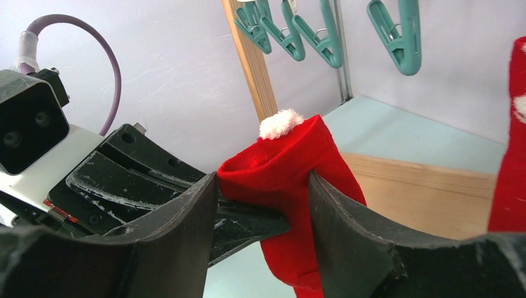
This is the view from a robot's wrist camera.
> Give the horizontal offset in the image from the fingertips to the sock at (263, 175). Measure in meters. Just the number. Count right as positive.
+0.001
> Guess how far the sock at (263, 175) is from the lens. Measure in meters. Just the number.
0.137
